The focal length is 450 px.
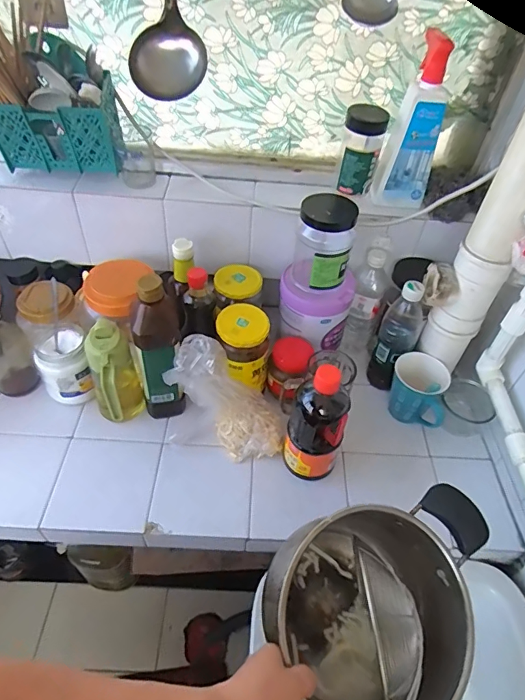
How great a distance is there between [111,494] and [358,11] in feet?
2.468

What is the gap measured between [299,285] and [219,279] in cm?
13.8

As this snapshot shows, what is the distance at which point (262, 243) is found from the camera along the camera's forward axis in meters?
0.804

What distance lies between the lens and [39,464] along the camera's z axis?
0.719 m

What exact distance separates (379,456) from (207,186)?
551 millimetres

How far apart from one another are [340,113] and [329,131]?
0.104 feet

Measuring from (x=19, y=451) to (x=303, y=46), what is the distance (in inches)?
30.33

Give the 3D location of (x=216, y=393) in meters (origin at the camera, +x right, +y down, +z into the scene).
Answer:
(-0.075, 0.072, 0.735)

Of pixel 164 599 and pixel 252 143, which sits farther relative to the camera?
pixel 164 599

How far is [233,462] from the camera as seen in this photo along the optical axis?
73.2 cm

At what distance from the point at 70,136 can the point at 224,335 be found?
0.382 metres

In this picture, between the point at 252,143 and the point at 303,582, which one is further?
the point at 252,143

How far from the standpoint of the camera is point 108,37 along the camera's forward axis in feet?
2.180

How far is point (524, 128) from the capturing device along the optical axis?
0.532 m

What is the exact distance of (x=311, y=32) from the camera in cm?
65.8

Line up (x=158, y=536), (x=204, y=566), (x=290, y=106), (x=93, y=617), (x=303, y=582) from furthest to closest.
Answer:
(x=93, y=617) → (x=204, y=566) → (x=290, y=106) → (x=158, y=536) → (x=303, y=582)

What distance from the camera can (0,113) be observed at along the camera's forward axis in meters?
0.653

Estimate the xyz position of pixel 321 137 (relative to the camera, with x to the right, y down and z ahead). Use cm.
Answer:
(10.2, -36.4, 76.9)

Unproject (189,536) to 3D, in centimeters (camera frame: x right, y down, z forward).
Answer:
(-10.7, 27.4, 66.0)

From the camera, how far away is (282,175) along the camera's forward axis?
2.593 feet

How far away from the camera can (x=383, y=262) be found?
77.4cm

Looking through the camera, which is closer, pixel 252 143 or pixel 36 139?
pixel 36 139

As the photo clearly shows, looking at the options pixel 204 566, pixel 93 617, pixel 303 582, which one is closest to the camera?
pixel 303 582
